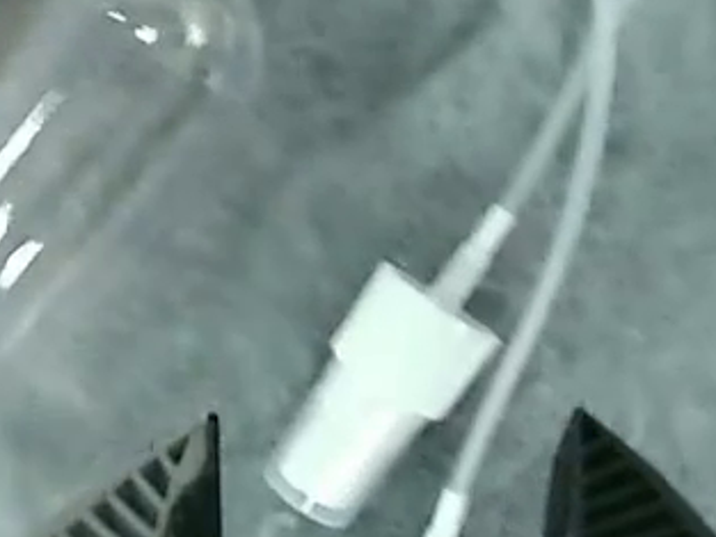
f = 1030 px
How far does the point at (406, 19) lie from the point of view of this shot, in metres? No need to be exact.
0.18 metres
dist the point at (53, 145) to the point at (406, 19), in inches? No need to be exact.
3 inches
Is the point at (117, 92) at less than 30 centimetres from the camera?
Yes
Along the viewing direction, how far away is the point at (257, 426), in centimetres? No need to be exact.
18 centimetres
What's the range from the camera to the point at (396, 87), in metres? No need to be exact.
0.18 metres
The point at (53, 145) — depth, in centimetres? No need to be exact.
19 centimetres
